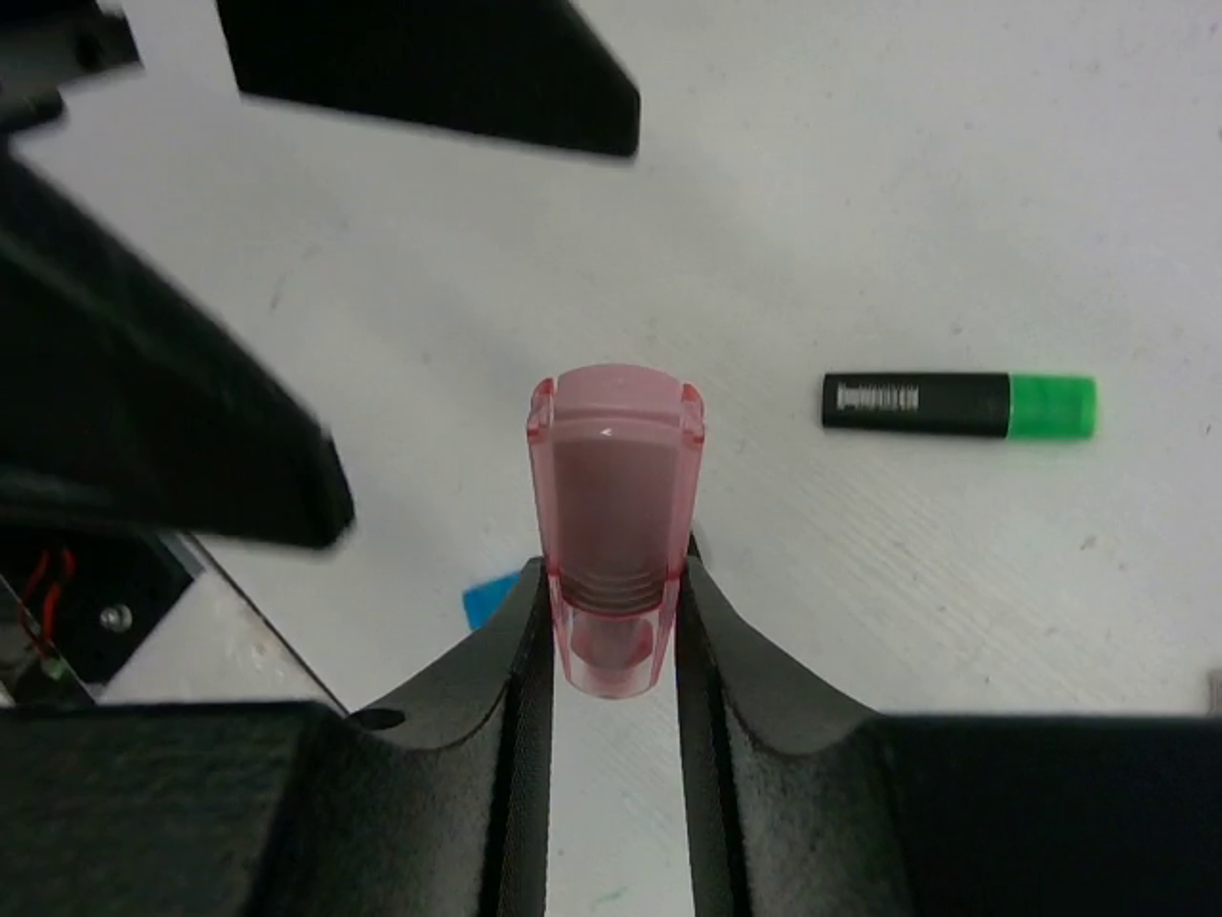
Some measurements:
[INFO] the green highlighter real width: 2.5 centimetres.
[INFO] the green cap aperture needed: 3.2 centimetres.
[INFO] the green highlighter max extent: 10.5 centimetres.
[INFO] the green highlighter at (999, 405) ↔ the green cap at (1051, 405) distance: 1.9 centimetres.
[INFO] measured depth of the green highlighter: 29.7 centimetres.
